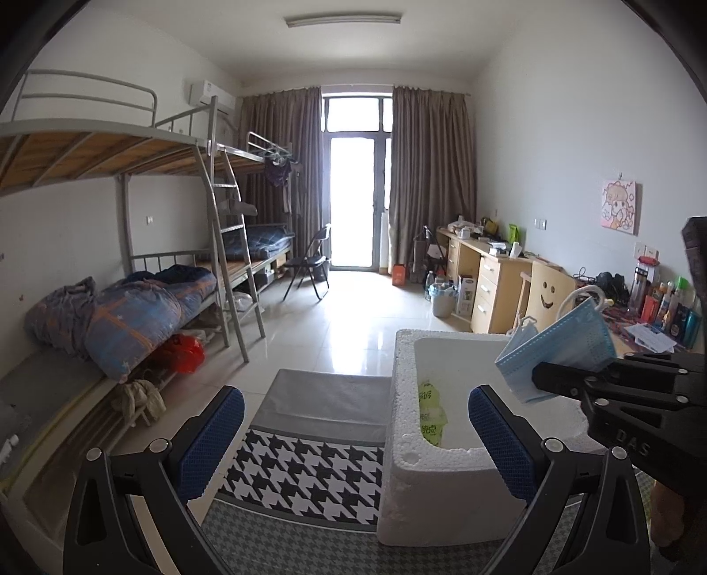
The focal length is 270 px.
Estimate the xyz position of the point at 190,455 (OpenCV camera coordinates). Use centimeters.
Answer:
(-5.0, 4.4, 6.2)

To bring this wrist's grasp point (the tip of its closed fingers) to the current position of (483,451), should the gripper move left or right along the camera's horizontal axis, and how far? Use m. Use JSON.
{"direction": "right", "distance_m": 0.077}

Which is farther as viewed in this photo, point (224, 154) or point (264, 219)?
point (264, 219)

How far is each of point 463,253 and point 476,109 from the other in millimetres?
2249

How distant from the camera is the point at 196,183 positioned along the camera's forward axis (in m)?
2.49

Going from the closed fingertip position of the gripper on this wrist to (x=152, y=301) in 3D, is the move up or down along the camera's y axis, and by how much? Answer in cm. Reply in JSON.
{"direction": "up", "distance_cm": 6.3}

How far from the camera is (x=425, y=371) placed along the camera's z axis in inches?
10.78

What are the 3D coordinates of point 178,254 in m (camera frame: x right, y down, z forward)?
(-1.266, -0.388, 1.628)

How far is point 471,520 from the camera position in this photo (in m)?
0.15

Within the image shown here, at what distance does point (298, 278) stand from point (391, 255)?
1239 mm

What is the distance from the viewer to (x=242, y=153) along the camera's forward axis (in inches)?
70.75

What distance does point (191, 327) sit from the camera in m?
1.88

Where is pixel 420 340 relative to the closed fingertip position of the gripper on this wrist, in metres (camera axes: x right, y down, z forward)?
(0.065, -0.002, 0.135)

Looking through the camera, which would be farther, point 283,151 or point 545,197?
point 283,151

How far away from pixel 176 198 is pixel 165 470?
303.4 centimetres

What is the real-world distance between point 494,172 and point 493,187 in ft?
0.62

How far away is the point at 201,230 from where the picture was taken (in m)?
2.76

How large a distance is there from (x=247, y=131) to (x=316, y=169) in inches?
48.36

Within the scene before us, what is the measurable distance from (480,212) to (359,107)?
7.098ft

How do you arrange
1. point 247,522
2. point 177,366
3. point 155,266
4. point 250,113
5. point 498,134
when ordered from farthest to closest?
point 250,113 → point 498,134 → point 155,266 → point 177,366 → point 247,522

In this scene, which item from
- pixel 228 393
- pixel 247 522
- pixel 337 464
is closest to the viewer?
pixel 228 393

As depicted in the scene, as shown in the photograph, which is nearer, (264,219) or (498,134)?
(498,134)

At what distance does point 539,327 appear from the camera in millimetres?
1072

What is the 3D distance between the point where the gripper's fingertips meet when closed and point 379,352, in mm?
1813

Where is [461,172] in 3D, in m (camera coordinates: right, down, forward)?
(1.394, -1.790, 3.078)

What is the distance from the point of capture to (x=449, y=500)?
13.9 centimetres

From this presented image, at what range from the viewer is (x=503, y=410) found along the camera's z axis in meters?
0.08
